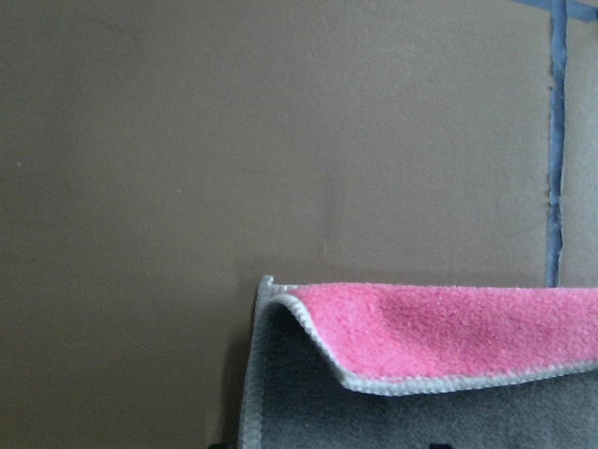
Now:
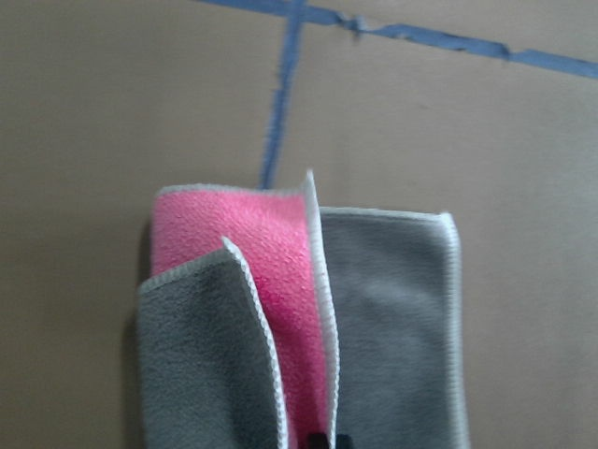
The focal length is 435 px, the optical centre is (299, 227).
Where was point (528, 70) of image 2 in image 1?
out of view
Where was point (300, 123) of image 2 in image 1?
out of view
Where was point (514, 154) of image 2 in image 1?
out of view
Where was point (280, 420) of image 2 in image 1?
out of view
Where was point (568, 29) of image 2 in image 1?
out of view
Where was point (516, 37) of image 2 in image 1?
out of view
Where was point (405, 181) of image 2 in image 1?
out of view
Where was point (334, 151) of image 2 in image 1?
out of view
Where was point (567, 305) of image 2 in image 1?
out of view
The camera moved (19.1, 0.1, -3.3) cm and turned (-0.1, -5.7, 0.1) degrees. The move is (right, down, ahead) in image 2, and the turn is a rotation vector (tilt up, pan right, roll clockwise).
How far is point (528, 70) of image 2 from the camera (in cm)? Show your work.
Same point in image 1: out of view, so can't triangulate
Estimated depth: about 25.8 cm
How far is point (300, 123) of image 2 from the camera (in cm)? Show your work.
Same point in image 1: out of view, so can't triangulate
Estimated depth: about 24.0 cm
